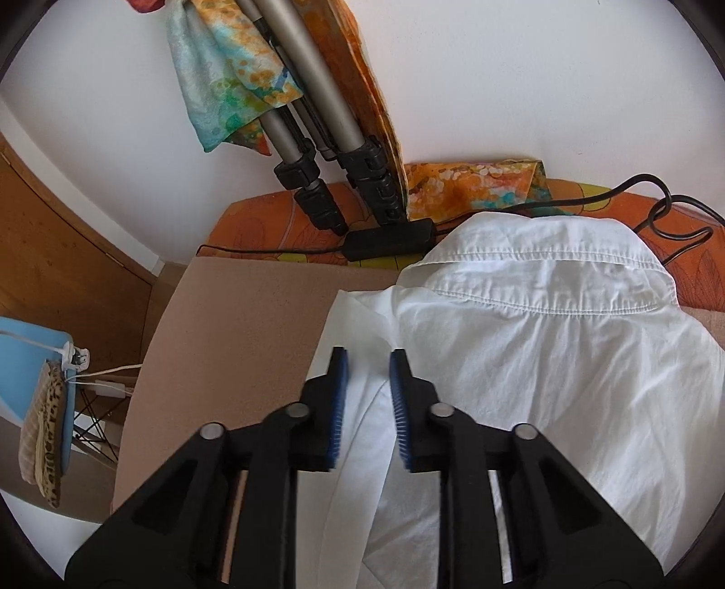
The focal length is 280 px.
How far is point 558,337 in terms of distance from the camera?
11.0 centimetres

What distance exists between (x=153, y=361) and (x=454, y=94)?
16.66 inches

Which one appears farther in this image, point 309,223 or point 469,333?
point 309,223

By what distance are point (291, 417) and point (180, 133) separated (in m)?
0.358

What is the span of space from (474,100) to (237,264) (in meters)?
0.273

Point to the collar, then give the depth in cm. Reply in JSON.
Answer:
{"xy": [538, 276], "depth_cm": 12.6}

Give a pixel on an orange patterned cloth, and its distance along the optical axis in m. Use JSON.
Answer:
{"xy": [476, 185], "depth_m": 0.168}

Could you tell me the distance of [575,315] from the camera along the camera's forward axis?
110mm

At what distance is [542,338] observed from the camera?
0.114 m

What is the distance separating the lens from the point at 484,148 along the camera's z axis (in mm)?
173

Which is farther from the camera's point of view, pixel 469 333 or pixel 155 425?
pixel 155 425

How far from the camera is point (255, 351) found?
0.207m

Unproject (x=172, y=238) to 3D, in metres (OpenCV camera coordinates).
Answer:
(-0.612, -0.150, 0.736)

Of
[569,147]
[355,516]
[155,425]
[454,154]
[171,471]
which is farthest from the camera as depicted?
[155,425]

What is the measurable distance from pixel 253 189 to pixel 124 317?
4.251 ft

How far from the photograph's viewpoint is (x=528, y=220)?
0.129m

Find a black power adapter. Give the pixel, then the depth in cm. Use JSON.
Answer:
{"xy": [389, 242], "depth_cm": 19.1}

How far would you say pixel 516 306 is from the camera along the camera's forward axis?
12.7cm

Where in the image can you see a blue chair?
(32, 376)

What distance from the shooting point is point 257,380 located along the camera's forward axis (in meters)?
0.191

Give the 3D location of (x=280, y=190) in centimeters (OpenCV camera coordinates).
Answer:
(-10.4, -11.9, 32.8)
